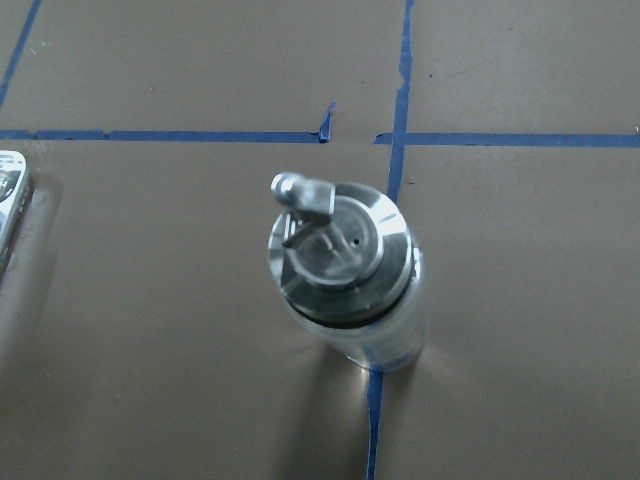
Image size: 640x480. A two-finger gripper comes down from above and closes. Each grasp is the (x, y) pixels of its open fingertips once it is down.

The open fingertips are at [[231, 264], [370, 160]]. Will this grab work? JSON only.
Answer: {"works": true}

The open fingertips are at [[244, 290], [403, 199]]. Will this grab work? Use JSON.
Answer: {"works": true}

